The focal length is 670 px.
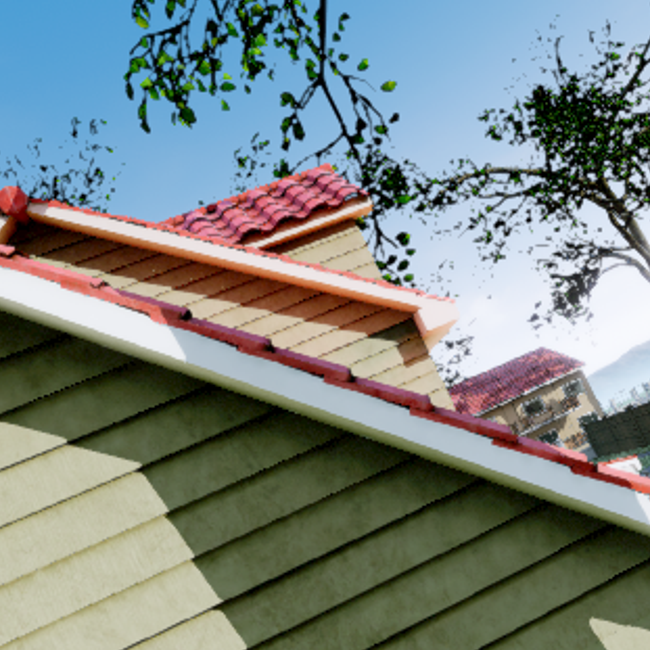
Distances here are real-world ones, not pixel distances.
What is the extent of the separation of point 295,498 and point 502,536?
3.54 feet

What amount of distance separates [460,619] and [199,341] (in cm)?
185

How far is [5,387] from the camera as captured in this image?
3279mm

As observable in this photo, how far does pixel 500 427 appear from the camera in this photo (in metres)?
3.25

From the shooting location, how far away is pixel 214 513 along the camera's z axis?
3.18m

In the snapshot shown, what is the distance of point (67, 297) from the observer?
3.14 m

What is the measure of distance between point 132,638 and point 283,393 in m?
1.33

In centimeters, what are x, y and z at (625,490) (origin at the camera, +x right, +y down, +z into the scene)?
(146, 81, 308)

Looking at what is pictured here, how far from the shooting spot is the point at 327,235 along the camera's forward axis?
9658 millimetres

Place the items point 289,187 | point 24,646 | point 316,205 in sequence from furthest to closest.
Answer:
point 289,187 > point 316,205 > point 24,646

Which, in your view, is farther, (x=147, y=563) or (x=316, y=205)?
(x=316, y=205)

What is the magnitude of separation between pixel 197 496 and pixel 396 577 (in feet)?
3.47

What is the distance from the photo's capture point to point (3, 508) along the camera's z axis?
10.2ft

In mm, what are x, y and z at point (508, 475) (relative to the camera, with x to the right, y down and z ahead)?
(877, 722, 3060)

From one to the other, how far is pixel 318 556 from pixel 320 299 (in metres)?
5.88

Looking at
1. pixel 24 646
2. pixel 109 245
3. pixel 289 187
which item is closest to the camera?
pixel 24 646

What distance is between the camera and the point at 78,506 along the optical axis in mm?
3137

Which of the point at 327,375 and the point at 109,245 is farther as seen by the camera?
the point at 109,245

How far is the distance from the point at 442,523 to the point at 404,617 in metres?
0.50

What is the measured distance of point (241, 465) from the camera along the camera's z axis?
128 inches

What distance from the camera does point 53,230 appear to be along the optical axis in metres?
8.84

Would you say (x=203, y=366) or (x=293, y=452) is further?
(x=293, y=452)

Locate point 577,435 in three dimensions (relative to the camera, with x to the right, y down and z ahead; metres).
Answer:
(20.50, 9.08, 52.28)
